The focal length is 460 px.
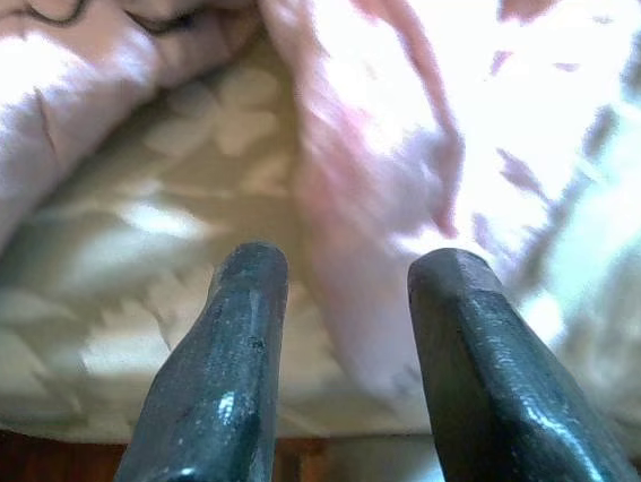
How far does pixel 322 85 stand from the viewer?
0.330 feet

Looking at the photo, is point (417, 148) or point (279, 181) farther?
point (279, 181)

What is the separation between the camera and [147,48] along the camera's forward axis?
14.0 cm

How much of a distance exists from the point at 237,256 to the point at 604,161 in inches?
5.49

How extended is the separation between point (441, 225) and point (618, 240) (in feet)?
0.259

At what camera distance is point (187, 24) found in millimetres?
143

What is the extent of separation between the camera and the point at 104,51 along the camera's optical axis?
138 mm

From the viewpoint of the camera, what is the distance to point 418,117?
0.106 m

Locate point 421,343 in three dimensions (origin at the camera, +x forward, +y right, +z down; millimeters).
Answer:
(94, 21, 21)

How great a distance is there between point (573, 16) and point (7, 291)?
0.709 ft

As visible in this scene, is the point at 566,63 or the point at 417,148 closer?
the point at 417,148

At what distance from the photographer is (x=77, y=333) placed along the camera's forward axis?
166 millimetres

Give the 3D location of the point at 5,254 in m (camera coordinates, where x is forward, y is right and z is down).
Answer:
(0.152, -0.108, 0.004)

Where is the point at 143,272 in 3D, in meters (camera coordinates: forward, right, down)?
(0.161, -0.064, 0.011)

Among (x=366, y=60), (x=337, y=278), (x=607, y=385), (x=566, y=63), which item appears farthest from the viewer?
(x=607, y=385)

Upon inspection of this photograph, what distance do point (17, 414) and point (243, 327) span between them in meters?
0.164

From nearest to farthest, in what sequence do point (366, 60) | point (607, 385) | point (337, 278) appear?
point (366, 60) → point (337, 278) → point (607, 385)

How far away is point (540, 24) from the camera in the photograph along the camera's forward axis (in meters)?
0.152

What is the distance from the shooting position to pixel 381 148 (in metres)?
0.103

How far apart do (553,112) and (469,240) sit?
0.055 m

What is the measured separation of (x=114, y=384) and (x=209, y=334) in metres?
0.134

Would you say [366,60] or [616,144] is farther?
[616,144]

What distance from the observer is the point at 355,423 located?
0.617 ft
